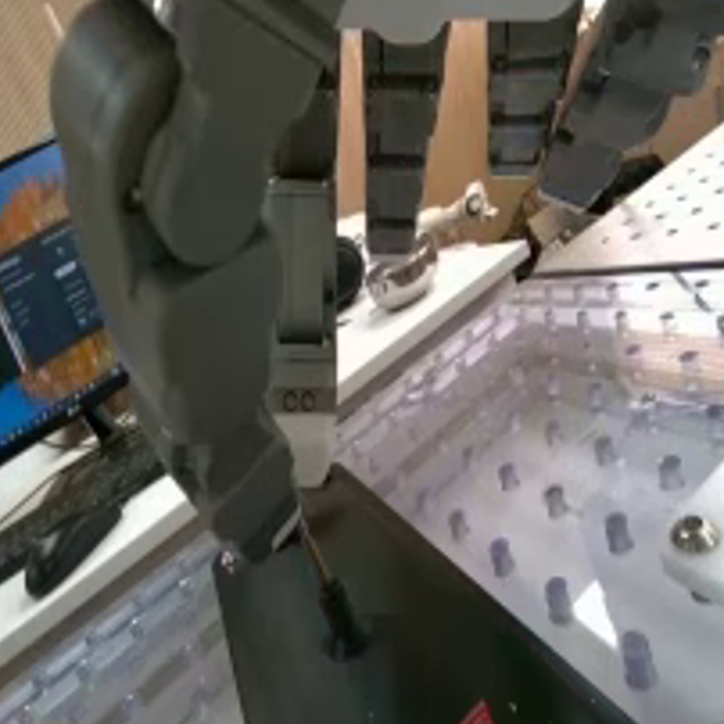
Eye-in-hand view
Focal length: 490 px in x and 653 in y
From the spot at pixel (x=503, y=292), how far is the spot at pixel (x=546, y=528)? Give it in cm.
57.1 centimetres
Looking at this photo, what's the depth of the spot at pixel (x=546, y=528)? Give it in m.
0.155 metres
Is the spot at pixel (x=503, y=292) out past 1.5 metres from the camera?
no
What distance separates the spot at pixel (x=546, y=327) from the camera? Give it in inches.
10.8 inches
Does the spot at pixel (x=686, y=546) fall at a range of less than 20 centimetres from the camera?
yes
